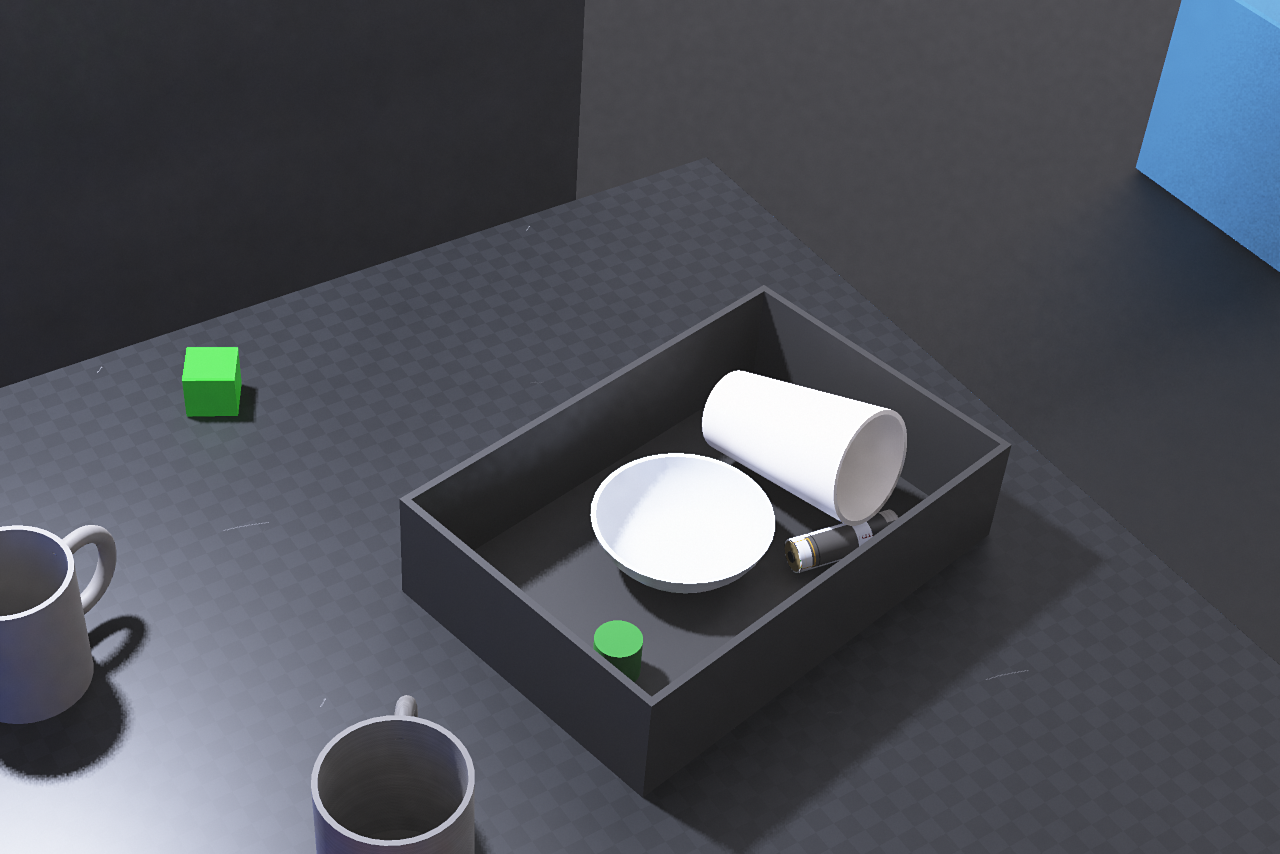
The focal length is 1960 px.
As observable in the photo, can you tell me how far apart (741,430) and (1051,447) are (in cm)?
140.1

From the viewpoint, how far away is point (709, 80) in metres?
3.107

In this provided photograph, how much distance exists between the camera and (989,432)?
1166 mm

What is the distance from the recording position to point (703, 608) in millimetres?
1145

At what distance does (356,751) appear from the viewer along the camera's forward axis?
96.1 centimetres

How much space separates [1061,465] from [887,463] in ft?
4.417

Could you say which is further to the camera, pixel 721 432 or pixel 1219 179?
pixel 1219 179

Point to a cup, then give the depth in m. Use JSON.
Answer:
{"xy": [809, 442], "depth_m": 1.148}

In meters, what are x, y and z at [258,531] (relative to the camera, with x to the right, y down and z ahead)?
(-0.228, 0.062, 1.174)

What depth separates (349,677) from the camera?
109.4cm

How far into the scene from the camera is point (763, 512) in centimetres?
116.9

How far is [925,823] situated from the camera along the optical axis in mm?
1043

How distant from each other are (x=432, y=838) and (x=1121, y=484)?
1.708 m

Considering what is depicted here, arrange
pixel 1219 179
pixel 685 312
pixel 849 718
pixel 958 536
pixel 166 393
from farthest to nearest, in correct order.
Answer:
1. pixel 1219 179
2. pixel 685 312
3. pixel 166 393
4. pixel 958 536
5. pixel 849 718

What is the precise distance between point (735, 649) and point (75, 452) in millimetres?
451

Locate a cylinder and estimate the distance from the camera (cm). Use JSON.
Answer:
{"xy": [620, 646], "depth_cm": 108.5}

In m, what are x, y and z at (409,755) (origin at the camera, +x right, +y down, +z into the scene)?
(-0.114, 0.163, 0.974)

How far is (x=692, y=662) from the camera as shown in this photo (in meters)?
1.113

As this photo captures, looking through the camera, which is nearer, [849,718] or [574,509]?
[849,718]
